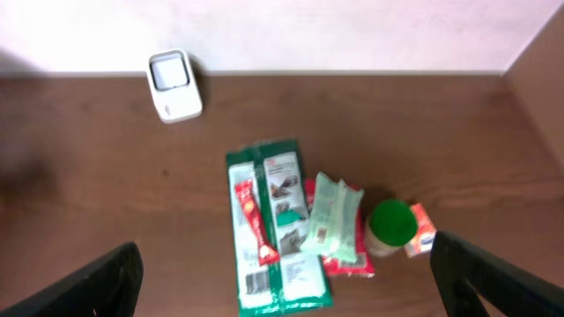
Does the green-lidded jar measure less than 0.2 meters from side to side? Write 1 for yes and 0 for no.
1
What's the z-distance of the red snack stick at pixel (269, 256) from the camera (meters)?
Around 0.440 meters.
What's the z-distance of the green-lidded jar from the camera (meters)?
Around 0.413 meters.
